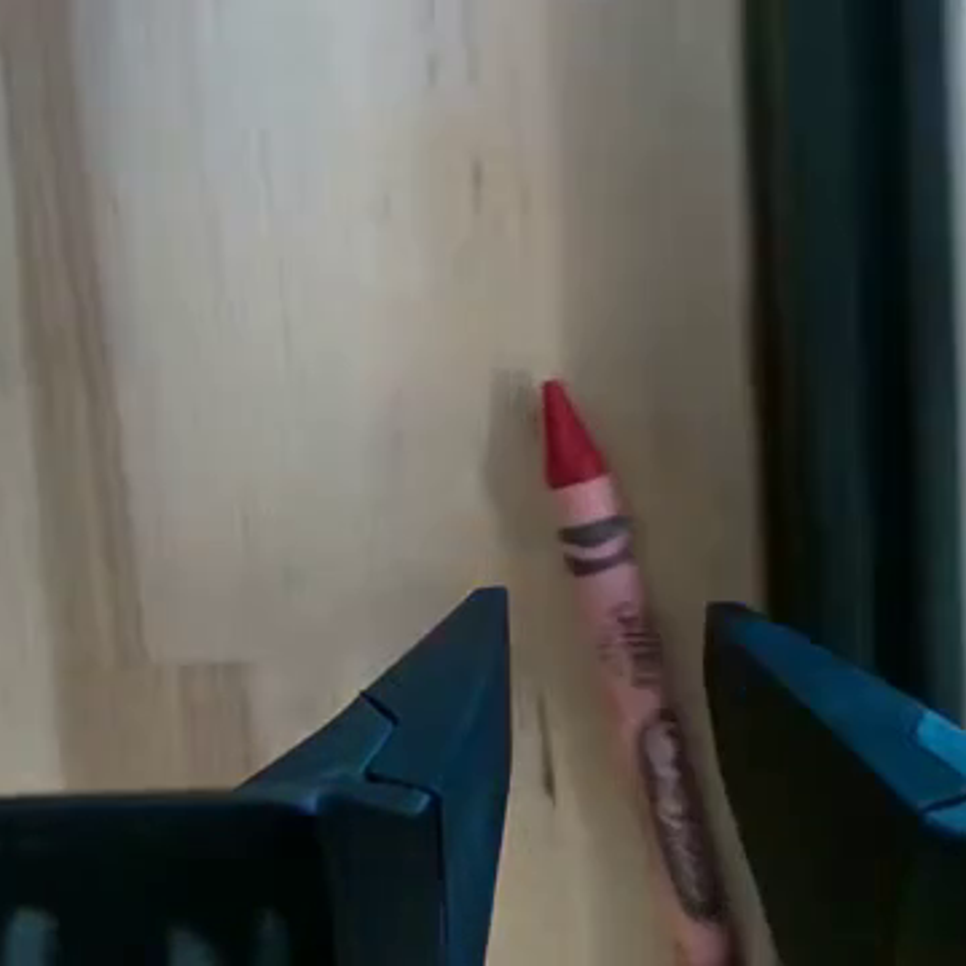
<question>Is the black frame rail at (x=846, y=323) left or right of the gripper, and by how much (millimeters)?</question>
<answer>From here, 26 mm right.</answer>
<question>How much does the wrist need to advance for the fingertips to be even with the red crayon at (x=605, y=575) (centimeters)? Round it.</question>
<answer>The red crayon at (x=605, y=575) is 1 cm ahead.</answer>
